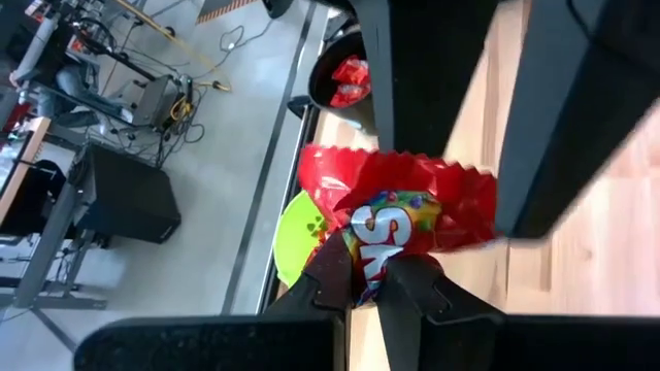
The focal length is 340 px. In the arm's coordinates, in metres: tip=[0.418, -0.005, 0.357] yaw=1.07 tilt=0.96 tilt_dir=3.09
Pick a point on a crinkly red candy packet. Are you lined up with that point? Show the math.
Crinkly red candy packet: pixel (406, 202)
Where the gripper would land if it went straight down: (363, 246)
Offset right in the image ≈ 0.021 m
Offset up in the image ≈ 0.006 m
Image right, in the arm's axes = (cos(yaw), sin(yaw)) = (cos(1.07), sin(1.07)) = (0.480, 0.877)
Image up, in the arm's axes = (-sin(yaw), cos(yaw)) = (-0.877, 0.480)
Move = offset right × image right + offset up × image up = 0.021 × (0.480, 0.877) + 0.006 × (-0.877, 0.480) = (0.005, 0.021) m
Goal = tip + move = (0.418, -0.005) + (0.005, 0.021) = (0.423, 0.016) m
Distance to move = √(0.005² + 0.021²) = 0.022 m
Lined up (within 0.02 m)? 0.022 ≥ 0.02, so no
